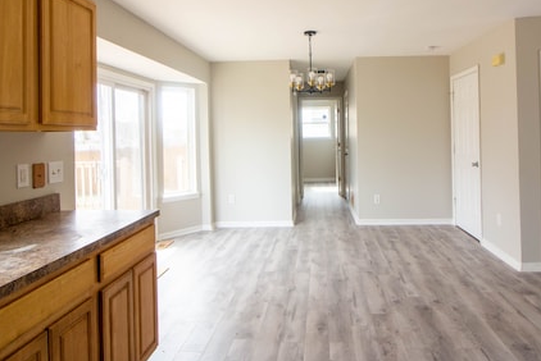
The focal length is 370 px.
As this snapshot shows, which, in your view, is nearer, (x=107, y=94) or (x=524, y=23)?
(x=524, y=23)

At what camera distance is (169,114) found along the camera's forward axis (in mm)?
5109

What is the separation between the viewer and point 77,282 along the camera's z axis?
59.9 inches

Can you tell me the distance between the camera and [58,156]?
237 cm

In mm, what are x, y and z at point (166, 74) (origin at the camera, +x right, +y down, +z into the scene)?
(-1251, -1295, 4497)

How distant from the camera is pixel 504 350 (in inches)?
87.2

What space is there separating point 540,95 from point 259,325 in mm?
3284

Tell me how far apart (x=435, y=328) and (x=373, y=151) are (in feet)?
10.2

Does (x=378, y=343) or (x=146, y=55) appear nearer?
(x=378, y=343)

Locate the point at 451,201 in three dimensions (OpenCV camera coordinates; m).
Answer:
(2.62, 0.29, 5.14)

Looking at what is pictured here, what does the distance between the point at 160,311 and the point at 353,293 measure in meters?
1.54

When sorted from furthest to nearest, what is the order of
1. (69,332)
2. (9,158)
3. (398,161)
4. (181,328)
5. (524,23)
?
(398,161), (524,23), (181,328), (9,158), (69,332)

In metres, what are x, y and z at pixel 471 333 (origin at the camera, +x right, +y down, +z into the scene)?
(1.33, 1.01, 2.42)

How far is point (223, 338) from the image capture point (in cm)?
253

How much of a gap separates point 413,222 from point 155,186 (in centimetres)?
359

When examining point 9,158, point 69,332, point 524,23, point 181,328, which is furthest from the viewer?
point 524,23

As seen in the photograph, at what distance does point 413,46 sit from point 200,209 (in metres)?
3.65

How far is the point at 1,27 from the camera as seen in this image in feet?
4.89

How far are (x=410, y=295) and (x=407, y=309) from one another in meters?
0.27

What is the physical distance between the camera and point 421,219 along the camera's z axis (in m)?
5.24

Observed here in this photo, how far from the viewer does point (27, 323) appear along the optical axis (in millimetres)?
1282

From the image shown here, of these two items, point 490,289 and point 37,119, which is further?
point 490,289

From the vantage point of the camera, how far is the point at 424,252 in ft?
13.3
